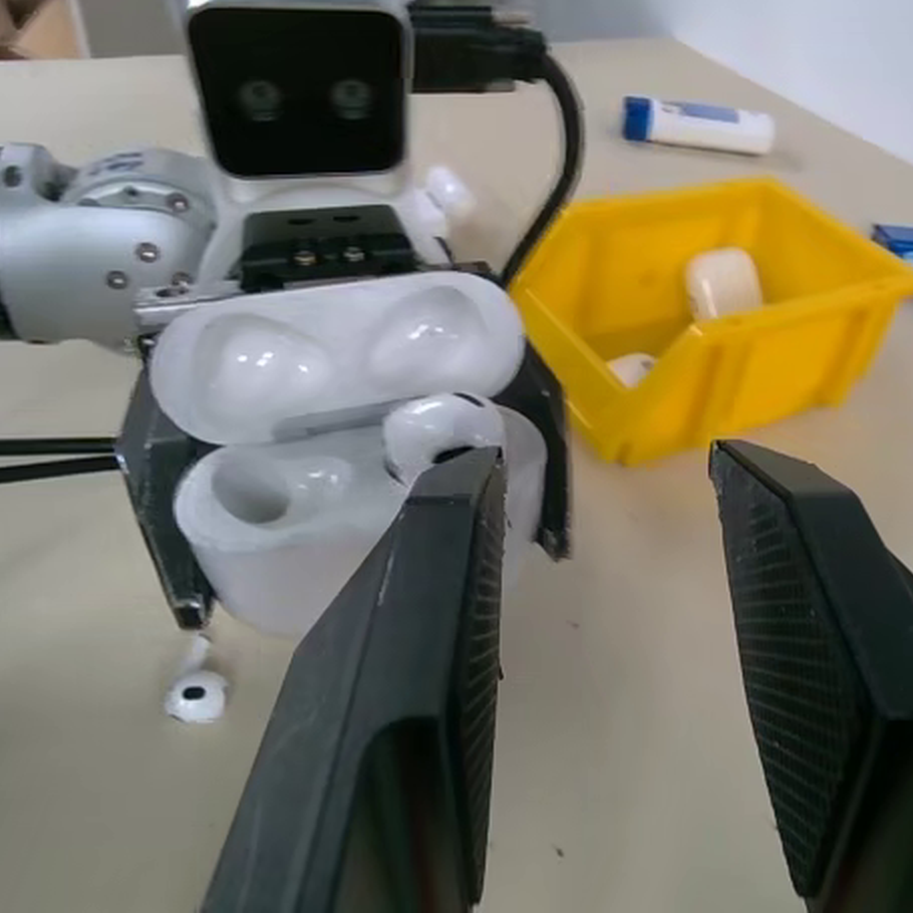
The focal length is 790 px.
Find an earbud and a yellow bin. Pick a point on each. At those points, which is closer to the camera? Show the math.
Earbud: at (432, 430), depth ≈ 12.2 cm
Yellow bin: at (602, 295), depth ≈ 45.6 cm
Comparison: 12.2 < 45.6
Closer: earbud
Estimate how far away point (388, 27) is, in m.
0.159
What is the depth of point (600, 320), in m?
0.465
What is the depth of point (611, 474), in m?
0.375
